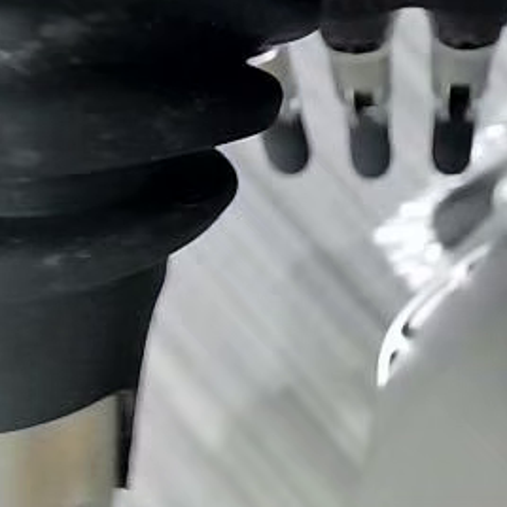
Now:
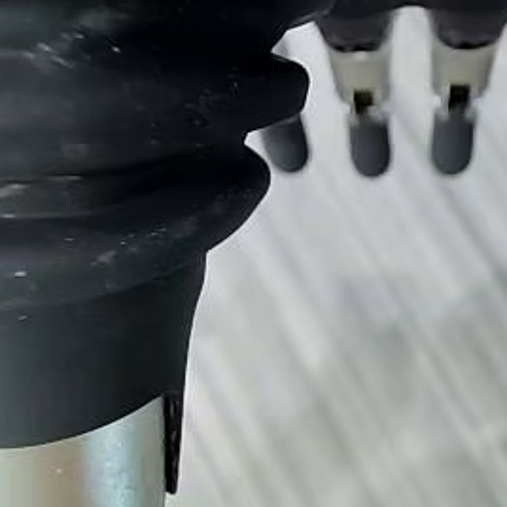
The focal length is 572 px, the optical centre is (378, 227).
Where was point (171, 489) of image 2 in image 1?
on the gripper
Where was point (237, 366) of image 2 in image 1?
[208, 417]
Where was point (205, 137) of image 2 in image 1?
on the gripper
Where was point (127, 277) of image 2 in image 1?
on the gripper
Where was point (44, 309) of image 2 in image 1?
on the gripper
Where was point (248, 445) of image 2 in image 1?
[233, 488]
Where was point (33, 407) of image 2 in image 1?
on the gripper
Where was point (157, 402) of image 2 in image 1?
on the gripper
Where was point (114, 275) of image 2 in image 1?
on the gripper
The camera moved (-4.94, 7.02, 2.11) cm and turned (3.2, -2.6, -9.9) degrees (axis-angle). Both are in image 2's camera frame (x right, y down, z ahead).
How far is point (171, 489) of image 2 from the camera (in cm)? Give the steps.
In image 1: it moves with the camera, so can't triangulate
Estimated depth ≈ 9.2 cm
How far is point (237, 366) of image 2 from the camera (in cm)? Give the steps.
In image 1: (208, 417)
Lens distortion: small
Without the rotation = (208, 417) rotated by (-3.2, 2.6, 9.9) degrees = (200, 420)
Disparity in y = 420 - 366 = 54 px
Pixels from centre = 420 - 227 = 193 px
Depth = (focal length × move down - pixels from centre × move ahead) / disparity = (572 × 7.02 - 193 × 2.11) / 54 = (4015.44 - 407.23) / 54 = 3608.21 / 54 = 66.8 cm
